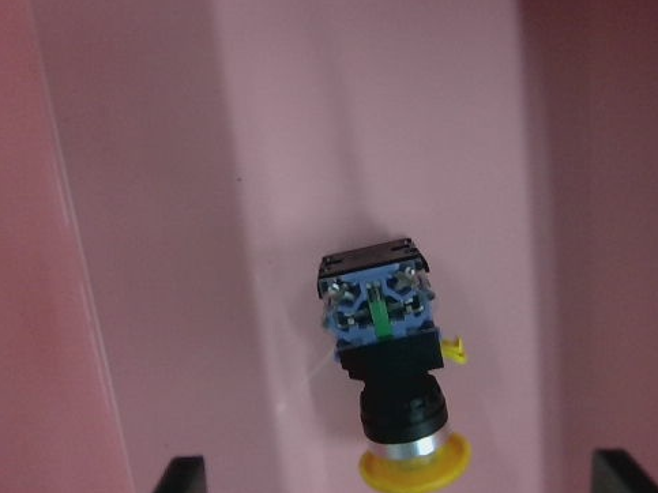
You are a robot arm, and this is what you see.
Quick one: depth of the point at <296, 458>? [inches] 9.4 inches from the camera.
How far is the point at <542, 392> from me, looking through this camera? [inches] Looks like 9.1 inches.
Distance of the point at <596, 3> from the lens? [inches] Depth: 7.9 inches.
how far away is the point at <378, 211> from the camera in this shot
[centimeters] It's about 21.7 centimeters away.
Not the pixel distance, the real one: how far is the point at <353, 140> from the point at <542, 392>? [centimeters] Around 11.6 centimeters.
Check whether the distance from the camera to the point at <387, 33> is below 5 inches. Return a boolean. False
